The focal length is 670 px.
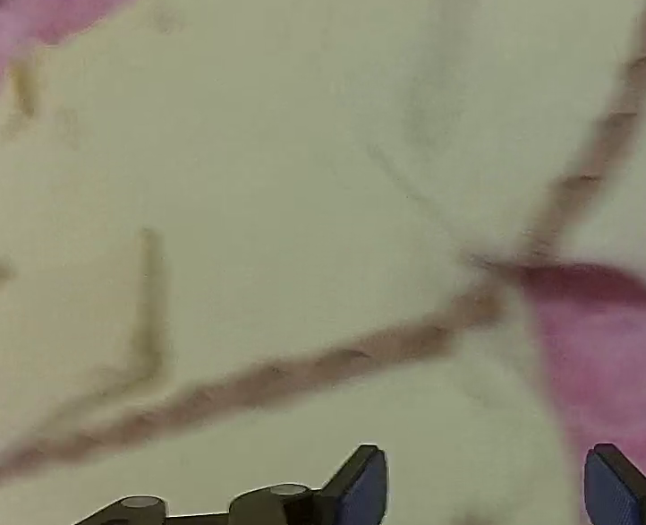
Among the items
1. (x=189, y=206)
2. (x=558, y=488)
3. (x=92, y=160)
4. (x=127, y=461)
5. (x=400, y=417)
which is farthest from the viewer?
(x=92, y=160)

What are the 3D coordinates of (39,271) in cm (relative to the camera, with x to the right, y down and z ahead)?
(-15.8, 0.3, 34.6)

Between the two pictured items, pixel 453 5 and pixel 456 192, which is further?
pixel 453 5

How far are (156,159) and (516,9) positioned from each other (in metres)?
0.192

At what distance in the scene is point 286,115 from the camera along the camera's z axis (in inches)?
12.22

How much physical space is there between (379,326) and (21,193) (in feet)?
0.871

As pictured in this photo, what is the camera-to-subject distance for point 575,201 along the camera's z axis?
0.230m

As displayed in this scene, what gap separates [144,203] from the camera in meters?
0.329

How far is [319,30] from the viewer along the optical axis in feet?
1.076

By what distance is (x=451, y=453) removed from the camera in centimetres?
21.1

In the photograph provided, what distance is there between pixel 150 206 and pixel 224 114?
0.058 meters

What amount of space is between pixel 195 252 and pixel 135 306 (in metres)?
0.038

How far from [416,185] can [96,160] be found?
199mm

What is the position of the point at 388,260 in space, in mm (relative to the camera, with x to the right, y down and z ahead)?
(25, -1, 253)

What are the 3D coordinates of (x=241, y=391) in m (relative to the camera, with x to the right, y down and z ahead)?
(-0.033, 0.049, 0.258)

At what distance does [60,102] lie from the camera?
0.413 metres

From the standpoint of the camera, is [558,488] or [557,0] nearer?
[558,488]

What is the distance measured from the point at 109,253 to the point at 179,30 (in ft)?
0.479

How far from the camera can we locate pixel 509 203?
241mm

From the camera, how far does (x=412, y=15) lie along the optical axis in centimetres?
30.3

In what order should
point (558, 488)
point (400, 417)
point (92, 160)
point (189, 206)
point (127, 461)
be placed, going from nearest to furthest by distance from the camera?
1. point (558, 488)
2. point (400, 417)
3. point (127, 461)
4. point (189, 206)
5. point (92, 160)

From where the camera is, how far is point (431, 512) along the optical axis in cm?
20.6

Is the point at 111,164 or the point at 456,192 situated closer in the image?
the point at 456,192
